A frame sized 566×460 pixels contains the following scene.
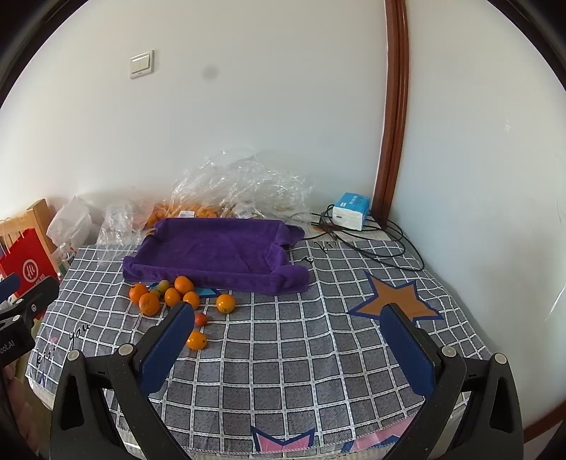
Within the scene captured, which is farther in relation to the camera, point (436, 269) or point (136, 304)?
point (436, 269)

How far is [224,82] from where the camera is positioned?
1.589ft

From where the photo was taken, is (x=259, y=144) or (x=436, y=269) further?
(x=259, y=144)

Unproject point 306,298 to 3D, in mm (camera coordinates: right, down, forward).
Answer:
(33, 104, 386)

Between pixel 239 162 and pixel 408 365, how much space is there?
2.103 ft

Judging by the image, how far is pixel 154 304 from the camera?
320 mm

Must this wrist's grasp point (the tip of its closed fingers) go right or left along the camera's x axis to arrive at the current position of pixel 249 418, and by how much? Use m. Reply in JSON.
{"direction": "left", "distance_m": 0.049}

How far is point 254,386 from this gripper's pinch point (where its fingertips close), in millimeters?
204

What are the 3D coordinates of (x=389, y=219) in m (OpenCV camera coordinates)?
(0.363, -0.077, 0.719)

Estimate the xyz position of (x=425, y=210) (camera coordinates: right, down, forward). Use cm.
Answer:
(38.5, -8.5, 51.7)

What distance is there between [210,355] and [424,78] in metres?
0.81

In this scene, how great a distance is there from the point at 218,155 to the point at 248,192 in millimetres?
155

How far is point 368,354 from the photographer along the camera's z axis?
0.931 ft

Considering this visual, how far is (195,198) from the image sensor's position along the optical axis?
1.975ft

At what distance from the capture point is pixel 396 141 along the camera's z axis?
585 mm

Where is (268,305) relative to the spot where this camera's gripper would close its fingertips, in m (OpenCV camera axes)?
(-0.034, 0.076, 0.239)

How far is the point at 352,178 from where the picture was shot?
695 mm

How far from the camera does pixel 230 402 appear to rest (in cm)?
22.2

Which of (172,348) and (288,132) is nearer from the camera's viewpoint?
(172,348)

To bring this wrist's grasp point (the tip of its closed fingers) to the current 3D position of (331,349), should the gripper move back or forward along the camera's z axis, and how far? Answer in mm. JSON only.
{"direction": "forward", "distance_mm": 162}

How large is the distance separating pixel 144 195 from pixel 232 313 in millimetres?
558

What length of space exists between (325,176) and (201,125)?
0.42m

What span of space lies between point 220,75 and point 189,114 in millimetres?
149

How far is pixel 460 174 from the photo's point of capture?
370mm

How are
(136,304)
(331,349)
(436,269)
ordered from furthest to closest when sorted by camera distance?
(436,269) → (136,304) → (331,349)

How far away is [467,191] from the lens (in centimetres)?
35.5

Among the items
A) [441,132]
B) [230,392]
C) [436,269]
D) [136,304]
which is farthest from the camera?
[436,269]
